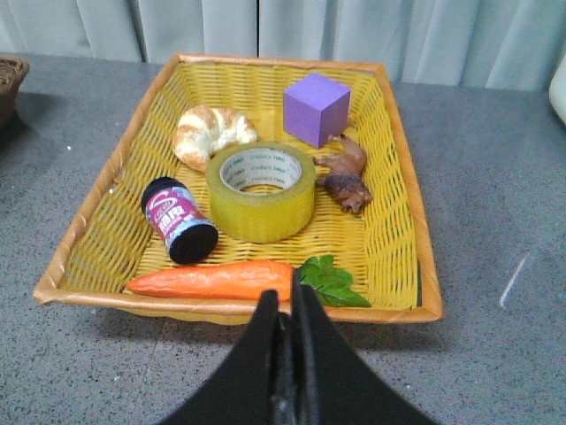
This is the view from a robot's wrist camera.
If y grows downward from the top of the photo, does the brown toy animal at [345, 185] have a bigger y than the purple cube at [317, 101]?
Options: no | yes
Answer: yes
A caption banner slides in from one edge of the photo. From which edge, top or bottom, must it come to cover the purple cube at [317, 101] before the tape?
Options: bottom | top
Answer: top
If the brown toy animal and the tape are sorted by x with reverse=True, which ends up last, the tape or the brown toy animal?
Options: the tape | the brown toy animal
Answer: the tape
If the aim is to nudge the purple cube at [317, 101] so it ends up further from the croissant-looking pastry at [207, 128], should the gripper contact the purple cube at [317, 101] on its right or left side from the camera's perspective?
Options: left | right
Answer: left
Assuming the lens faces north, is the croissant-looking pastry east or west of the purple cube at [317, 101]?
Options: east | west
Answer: west
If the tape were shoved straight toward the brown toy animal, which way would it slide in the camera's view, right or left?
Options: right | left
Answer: right
